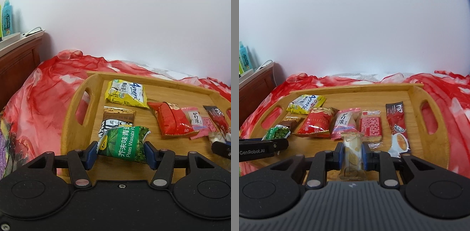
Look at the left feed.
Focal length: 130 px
| width (the yellow packet @ <126, 93>) | 7.8 cm. |
| viewer distance to the red patterned cloth @ <42, 92> | 27.2 cm. |
